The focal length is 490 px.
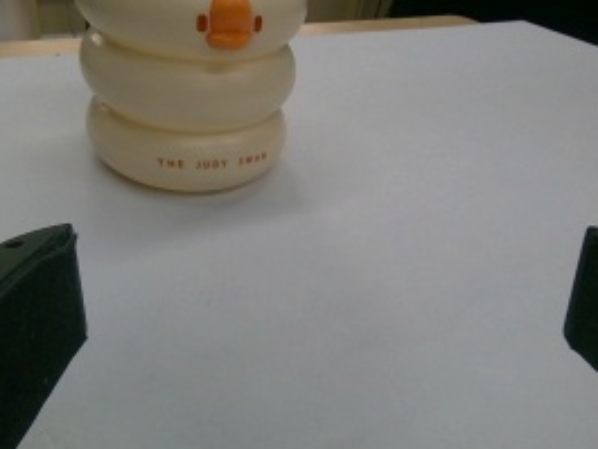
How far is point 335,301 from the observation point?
19.6 centimetres

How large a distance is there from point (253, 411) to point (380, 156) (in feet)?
0.633

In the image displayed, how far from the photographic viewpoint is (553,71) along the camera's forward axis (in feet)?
1.656

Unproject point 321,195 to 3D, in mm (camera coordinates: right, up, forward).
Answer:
(11, 15, 259)

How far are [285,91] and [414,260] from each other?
100mm

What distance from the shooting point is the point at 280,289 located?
19.7 centimetres

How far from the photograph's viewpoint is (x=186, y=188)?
0.230 m

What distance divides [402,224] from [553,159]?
15.6cm

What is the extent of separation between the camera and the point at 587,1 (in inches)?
44.84

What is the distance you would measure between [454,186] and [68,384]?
0.740 ft

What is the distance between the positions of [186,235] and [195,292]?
3.6 cm

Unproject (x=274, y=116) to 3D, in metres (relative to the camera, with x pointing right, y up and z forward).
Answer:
(-0.013, 0.053, 0.244)

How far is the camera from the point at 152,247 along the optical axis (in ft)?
0.674

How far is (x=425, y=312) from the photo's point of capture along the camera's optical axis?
0.653 ft

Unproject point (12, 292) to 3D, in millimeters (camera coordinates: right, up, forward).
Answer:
(-41, -10, 68)

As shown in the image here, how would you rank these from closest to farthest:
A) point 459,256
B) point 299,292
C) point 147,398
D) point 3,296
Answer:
1. point 3,296
2. point 147,398
3. point 299,292
4. point 459,256

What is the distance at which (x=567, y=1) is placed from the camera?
1177mm

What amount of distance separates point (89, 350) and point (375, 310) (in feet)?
0.352

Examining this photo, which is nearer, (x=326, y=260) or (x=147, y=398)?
(x=147, y=398)

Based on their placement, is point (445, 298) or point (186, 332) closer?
point (186, 332)

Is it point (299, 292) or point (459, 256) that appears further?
point (459, 256)

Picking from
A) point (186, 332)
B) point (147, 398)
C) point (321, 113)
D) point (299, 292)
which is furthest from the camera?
point (321, 113)

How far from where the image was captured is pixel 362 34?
52.2 centimetres
